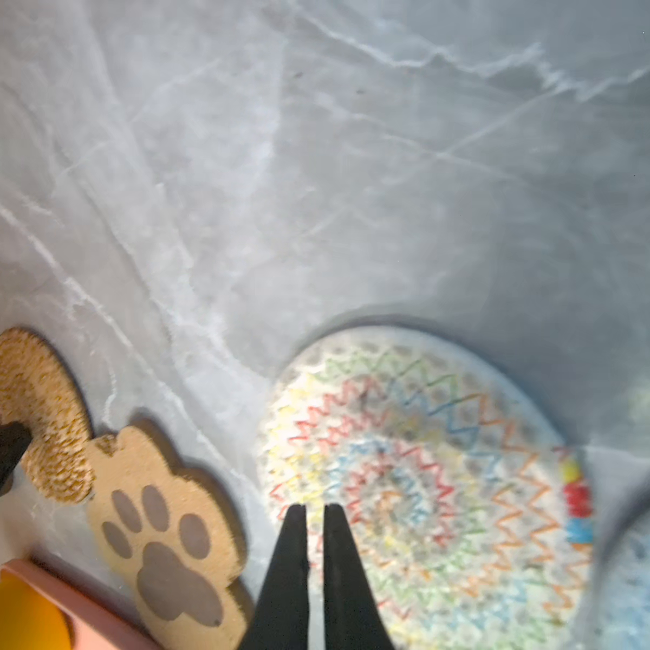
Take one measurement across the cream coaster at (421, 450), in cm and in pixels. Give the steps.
Physical size: about 9.9 cm
Edge pixels: (266, 487), (587, 487)
Apparent size = 587 - 266 = 321 px
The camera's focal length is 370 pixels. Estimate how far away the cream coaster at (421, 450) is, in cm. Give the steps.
Depth = focal length * physical size / apparent size = 370 * 9.9 / 321 = 11.4 cm
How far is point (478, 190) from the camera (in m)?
0.090
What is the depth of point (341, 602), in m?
0.064
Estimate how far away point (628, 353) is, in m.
0.083
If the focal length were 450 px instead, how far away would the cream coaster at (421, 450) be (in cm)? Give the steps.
Depth = focal length * physical size / apparent size = 450 * 9.9 / 321 = 13.9 cm
